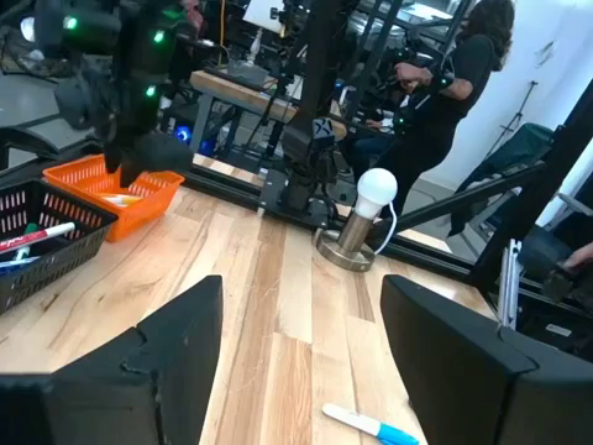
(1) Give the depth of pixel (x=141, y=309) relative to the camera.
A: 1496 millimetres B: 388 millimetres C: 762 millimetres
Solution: B
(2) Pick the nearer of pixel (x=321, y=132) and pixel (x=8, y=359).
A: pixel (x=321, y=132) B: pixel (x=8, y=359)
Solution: B
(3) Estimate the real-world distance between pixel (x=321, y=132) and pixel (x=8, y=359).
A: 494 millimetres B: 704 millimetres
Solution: A
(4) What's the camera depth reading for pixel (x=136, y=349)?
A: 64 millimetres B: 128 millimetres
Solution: A
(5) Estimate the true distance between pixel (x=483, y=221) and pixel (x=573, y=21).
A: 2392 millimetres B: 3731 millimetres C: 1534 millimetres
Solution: A
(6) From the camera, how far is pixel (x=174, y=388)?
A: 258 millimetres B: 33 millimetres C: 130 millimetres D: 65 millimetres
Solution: D
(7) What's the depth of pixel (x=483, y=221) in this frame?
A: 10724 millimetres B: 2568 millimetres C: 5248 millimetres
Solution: B
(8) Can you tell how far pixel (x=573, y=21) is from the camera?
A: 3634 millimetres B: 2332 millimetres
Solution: A
